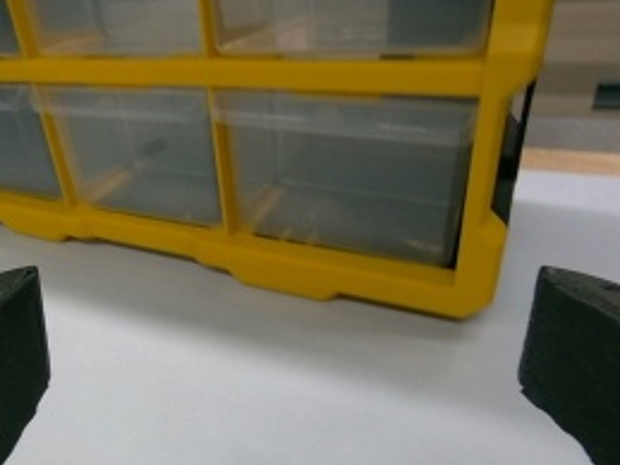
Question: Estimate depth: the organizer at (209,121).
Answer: 10.0 in

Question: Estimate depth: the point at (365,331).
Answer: 9.9 in

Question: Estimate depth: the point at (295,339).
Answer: 9.7 in

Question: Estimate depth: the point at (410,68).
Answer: 8.1 in

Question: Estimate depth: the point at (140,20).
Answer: 9.7 in

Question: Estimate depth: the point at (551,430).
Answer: 8.0 in

